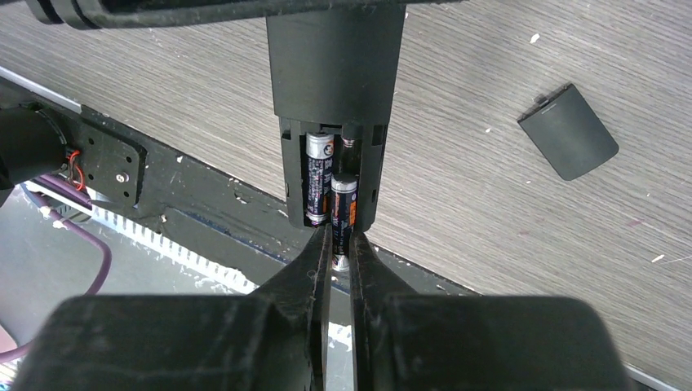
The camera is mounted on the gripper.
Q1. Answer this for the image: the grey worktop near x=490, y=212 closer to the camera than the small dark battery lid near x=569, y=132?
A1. No

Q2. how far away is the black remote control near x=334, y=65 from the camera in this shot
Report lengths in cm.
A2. I'd estimate 10.0 centimeters.

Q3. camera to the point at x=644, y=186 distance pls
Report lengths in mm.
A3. 238 millimeters from the camera.

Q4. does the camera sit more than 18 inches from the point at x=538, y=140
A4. No

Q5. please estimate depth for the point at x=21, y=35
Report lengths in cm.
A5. The depth is 30.4 centimeters.

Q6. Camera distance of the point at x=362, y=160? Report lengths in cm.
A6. I'd say 12.4 centimeters.

